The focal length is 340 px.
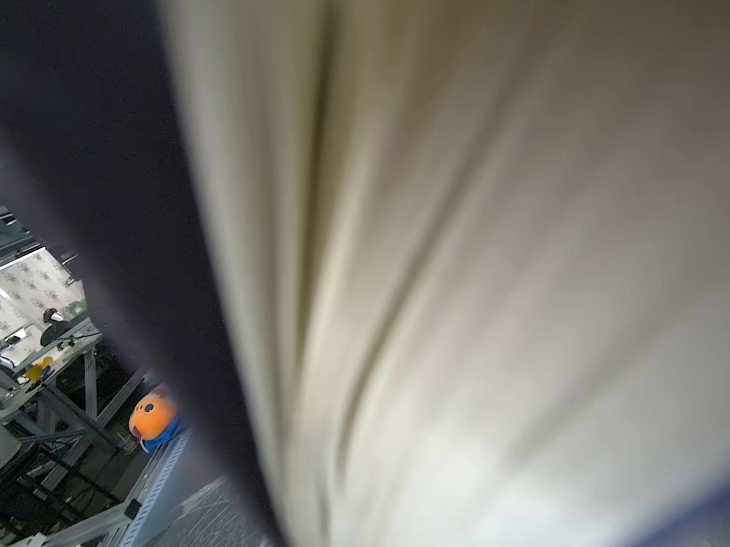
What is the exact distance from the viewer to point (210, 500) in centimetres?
66.7

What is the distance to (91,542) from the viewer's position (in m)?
0.785

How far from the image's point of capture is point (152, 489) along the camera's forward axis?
31.42 inches

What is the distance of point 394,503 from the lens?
0.094m

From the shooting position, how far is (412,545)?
0.302 ft
